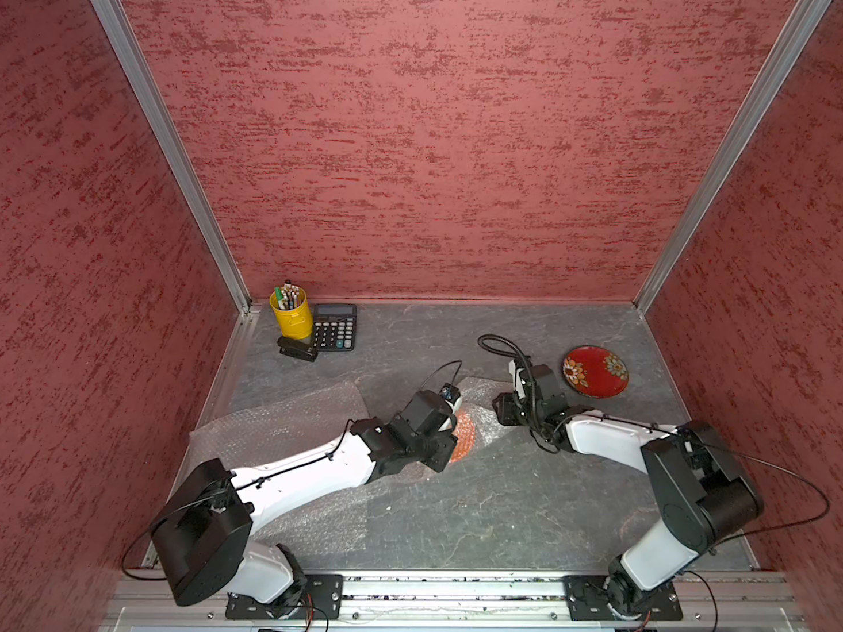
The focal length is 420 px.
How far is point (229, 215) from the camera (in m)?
1.046
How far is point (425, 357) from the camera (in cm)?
111.2
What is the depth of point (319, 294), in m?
1.245
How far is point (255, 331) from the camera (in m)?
1.165
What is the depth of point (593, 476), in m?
0.912
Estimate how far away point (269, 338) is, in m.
1.146
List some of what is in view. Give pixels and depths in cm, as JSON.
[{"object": "red floral dinner plate", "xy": [596, 372], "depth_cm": 107.0}, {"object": "black stapler", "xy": [301, 350], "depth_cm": 108.3}, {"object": "pens in cup", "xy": [288, 296], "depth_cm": 101.1}, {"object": "yellow pen cup", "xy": [294, 324], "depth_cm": 108.6}, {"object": "black calculator", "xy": [334, 327], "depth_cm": 114.1}]
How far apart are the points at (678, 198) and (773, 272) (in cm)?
29.9
